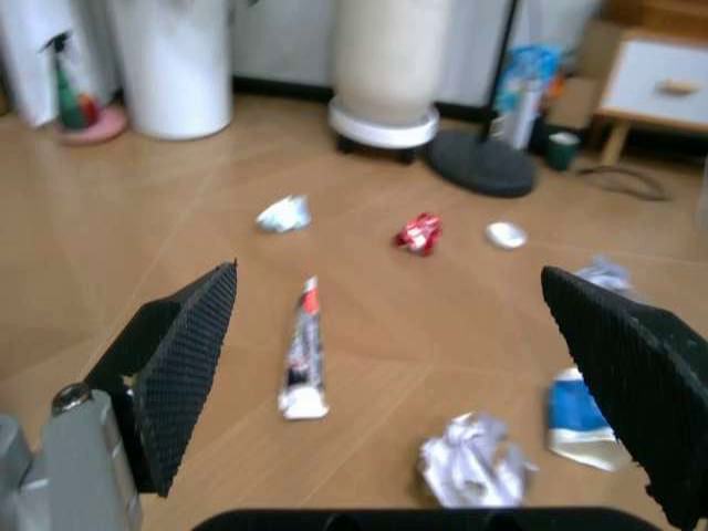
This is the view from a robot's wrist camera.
**Would the crumpled paper ball seen at (470, 465) be farther from the viewpoint than pixel (280, 129)?**
no

**Which one is more distant from the lens: pixel (474, 104) or pixel (373, 84)? Tell me briefly.**
pixel (474, 104)

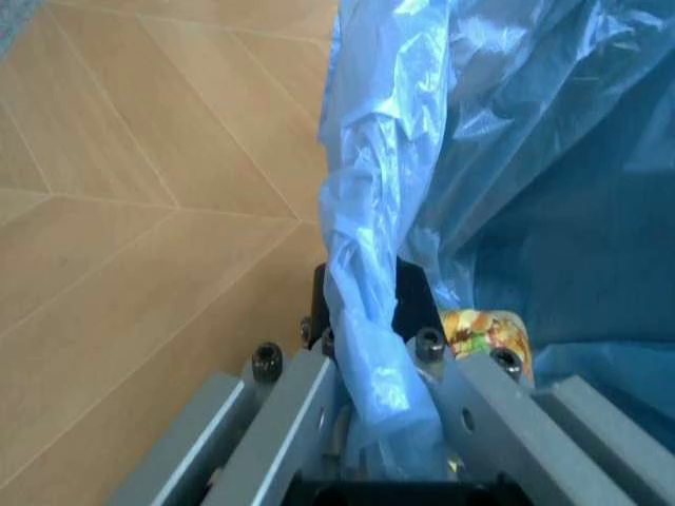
**Would the blue bag seen at (506, 157) be farther from the viewpoint than pixel (261, 279)?**
no

**Which one is more distant from the lens: pixel (548, 303) or pixel (246, 103)? Tell me briefly.**
pixel (246, 103)

